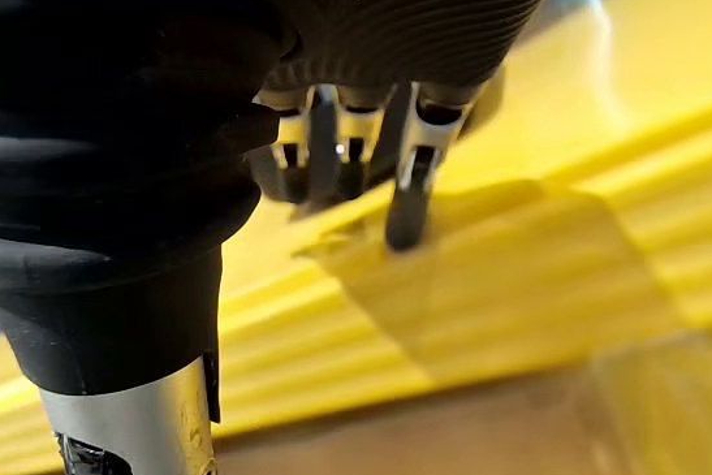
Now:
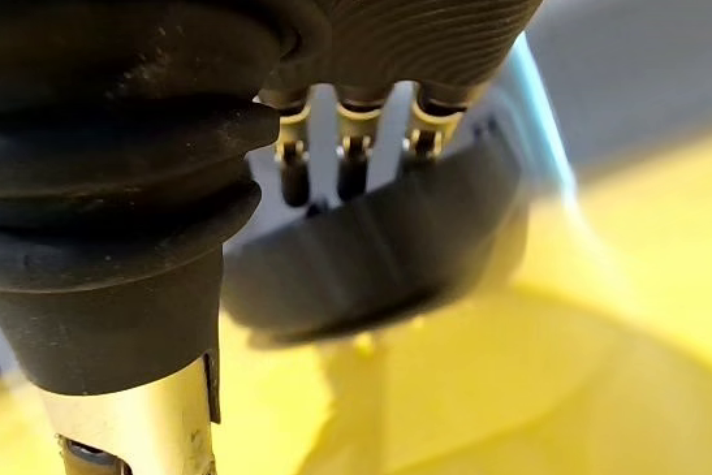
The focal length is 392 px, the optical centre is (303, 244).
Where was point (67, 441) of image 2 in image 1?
on the gripper
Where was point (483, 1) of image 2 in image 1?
on the gripper
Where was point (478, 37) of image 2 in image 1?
on the gripper
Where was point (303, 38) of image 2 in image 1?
on the gripper
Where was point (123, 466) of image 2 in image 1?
on the gripper
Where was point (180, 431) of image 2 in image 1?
on the gripper
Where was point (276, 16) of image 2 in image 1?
on the gripper
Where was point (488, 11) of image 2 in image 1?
on the gripper
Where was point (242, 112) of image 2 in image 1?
on the gripper
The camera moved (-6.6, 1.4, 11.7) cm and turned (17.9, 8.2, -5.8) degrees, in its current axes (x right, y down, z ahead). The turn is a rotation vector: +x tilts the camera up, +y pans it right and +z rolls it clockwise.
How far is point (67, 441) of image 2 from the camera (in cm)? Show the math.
Match in image 1: it moves with the camera, so can't triangulate
Depth ≈ 5.7 cm
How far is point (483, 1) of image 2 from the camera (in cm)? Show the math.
Match in image 1: it moves with the camera, so can't triangulate
Depth ≈ 6.7 cm
